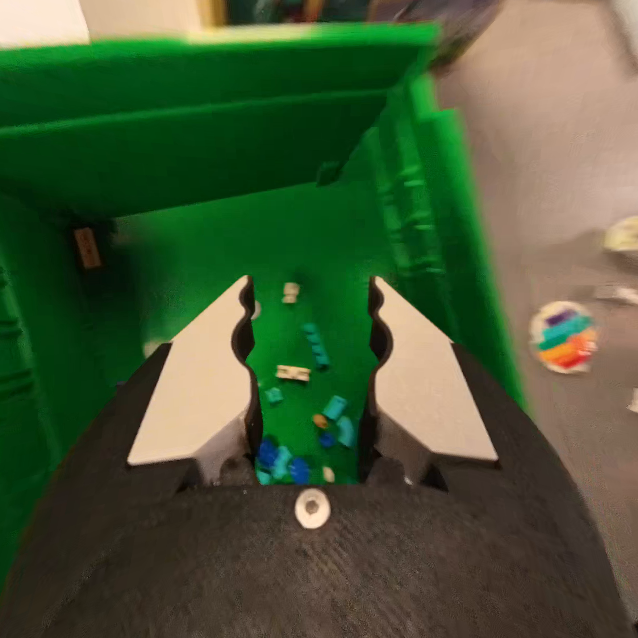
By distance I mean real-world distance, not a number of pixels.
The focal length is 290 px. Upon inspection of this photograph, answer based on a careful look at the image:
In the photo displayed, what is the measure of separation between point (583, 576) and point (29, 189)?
0.745ft

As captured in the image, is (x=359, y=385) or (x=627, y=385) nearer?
(x=359, y=385)

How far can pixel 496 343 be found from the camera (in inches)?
5.16

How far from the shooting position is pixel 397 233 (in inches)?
6.73

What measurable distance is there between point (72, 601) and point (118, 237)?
0.629ft

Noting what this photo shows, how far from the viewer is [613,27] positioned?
0.926ft

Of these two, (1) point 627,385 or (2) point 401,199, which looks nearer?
(2) point 401,199

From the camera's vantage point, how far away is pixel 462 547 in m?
0.047

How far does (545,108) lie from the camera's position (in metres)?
0.263

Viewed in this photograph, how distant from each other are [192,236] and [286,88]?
0.354ft

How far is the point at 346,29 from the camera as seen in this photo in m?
0.111

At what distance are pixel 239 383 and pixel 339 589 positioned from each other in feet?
0.158

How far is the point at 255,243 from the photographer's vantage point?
0.662ft

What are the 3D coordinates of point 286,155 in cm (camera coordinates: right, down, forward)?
(-1.9, -9.8, 17.0)

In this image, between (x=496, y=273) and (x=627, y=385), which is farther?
(x=627, y=385)

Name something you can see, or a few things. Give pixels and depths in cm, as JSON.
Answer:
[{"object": "rainbow disc", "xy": [564, 341], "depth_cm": 25.2}, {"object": "grey worktop", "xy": [555, 172], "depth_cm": 26.6}, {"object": "green bin", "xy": [208, 138], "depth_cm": 14.0}]

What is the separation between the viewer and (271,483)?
20.3cm

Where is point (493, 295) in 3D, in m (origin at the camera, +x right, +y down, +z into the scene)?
(0.076, -0.011, 0.127)
